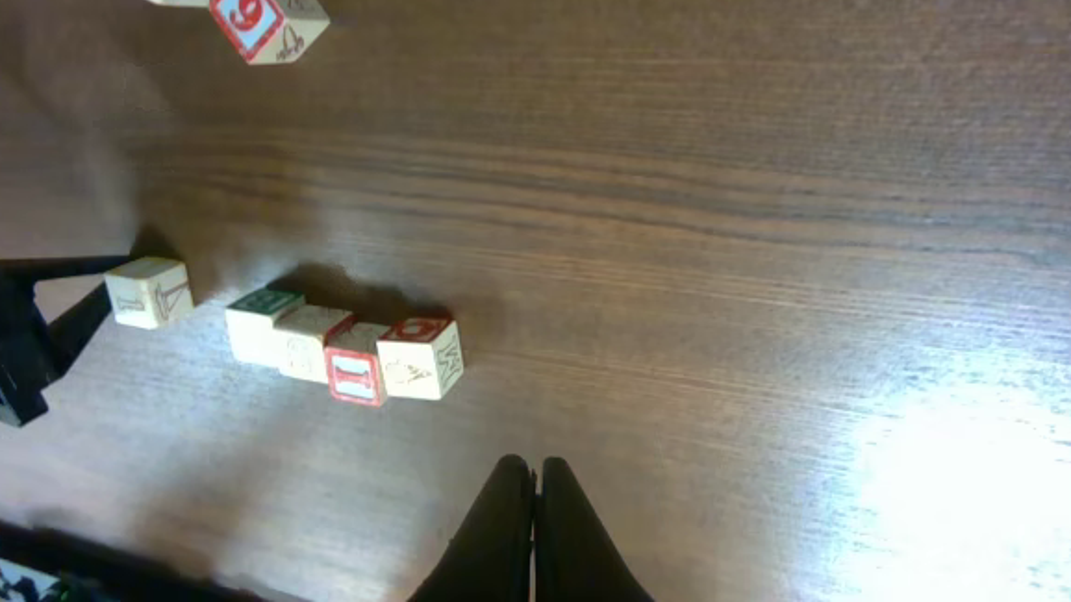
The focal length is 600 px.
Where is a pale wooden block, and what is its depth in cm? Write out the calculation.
Position in the image: (151, 295)
Endpoints: (142, 260), (159, 325)
Apparent span = sqrt((159 - 142)**2 + (325 - 260)**2) = 67 px
Real span ~ 4.0 cm
Depth = focal length * real span / apparent span = 600 * 4.0 / 67 = 35.8 cm
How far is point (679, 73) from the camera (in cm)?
23.3
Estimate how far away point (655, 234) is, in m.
0.258
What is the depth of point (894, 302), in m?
0.237
